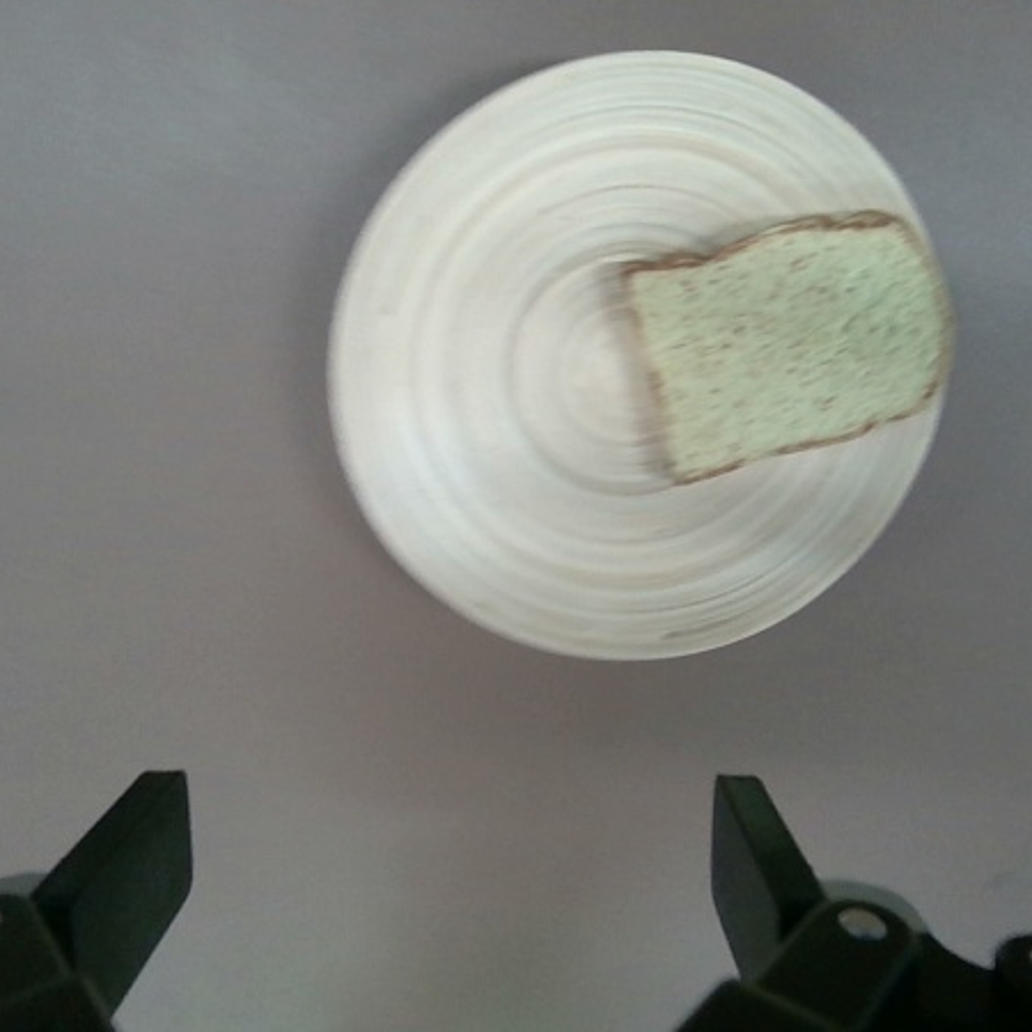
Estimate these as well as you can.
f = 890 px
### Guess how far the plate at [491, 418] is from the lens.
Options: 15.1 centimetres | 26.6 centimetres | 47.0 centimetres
47.0 centimetres

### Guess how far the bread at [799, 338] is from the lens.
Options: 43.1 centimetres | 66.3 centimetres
43.1 centimetres

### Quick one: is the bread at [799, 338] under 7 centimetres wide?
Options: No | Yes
No

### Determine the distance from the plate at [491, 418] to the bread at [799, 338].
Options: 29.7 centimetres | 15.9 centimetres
15.9 centimetres

